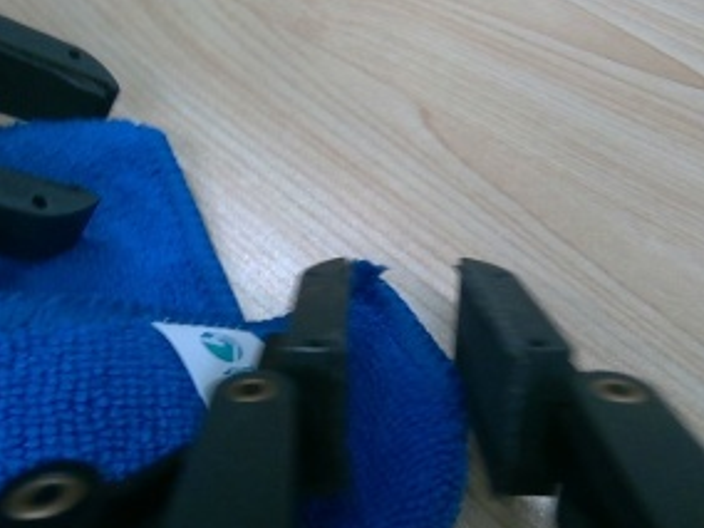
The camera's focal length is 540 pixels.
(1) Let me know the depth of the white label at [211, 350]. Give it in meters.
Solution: 0.08 m
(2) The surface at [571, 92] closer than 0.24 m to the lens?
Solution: yes
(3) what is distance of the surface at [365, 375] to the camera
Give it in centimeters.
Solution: 9 cm
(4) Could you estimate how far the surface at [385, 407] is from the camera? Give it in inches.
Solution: 3 in
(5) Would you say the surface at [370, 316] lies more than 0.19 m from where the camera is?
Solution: no
